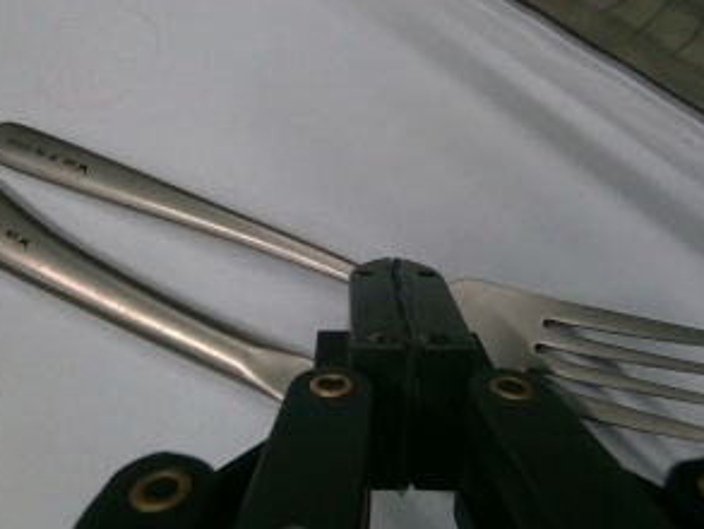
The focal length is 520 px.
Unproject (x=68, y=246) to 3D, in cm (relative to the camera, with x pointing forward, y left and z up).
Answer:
(13.1, 7.2, 0.5)

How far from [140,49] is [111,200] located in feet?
0.167

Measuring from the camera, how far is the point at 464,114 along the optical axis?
133 mm

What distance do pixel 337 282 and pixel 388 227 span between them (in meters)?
0.018

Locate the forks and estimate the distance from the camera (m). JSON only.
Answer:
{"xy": [147, 193], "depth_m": 0.134}

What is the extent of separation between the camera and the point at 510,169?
12.6 centimetres

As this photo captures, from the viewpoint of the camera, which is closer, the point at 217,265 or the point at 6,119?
the point at 217,265

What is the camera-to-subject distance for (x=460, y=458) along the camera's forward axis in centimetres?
7.4

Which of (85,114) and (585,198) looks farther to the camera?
(85,114)

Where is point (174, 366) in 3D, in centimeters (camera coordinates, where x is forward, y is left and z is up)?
(11.9, 4.1, -2.3)

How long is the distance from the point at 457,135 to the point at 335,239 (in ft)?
0.133

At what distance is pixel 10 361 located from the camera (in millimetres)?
124

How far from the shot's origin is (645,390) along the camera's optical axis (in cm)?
10.2

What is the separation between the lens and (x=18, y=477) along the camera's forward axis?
0.114 meters

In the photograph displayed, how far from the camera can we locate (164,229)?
13.1 centimetres

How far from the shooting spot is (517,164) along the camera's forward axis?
0.126m

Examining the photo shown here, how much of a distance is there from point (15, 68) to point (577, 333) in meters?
0.175

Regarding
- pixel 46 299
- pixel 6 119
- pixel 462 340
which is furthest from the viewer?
pixel 6 119
